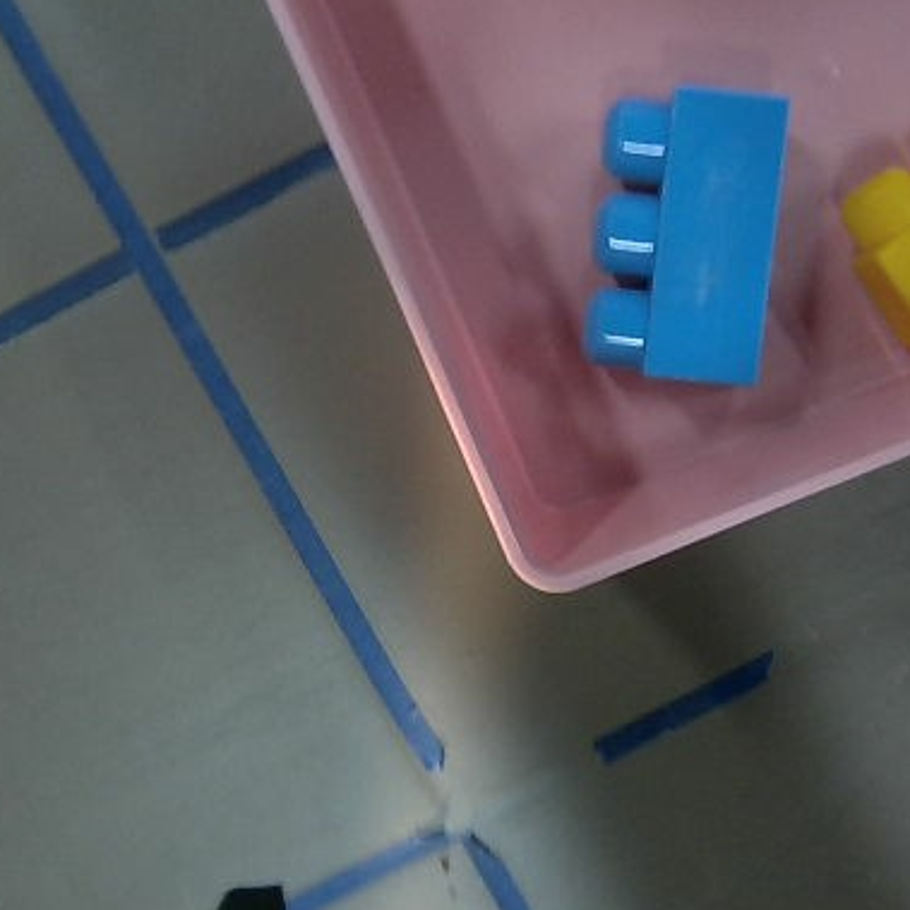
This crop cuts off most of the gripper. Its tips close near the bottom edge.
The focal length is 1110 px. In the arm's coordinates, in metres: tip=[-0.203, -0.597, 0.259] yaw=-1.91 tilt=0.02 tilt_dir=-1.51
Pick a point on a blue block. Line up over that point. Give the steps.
Blue block: at (692, 241)
Spot straight below the gripper: (569, 580)
Gap right in the picture ~ 0.042 m
Gap up in the picture ~ 0.121 m
Picture right, in the arm's axes = (cos(yaw), sin(yaw)) = (cos(-1.91), sin(-1.91)) = (-0.333, -0.943)
Picture up, in the arm's axes = (-sin(yaw), cos(yaw)) = (0.943, -0.333)
Move = gap right * picture right + gap up * picture up = 0.042 * (-0.333, -0.943) + 0.121 * (0.943, -0.333) = (0.100, -0.080) m
New position = tip + move = (-0.203, -0.597) + (0.100, -0.080) = (-0.103, -0.677) m
Distance to move = sqrt(0.100**2 + (-0.080)**2) = 0.128 m
Lined up before the move (within 0.02 m)? 0.128 >= 0.02, so no
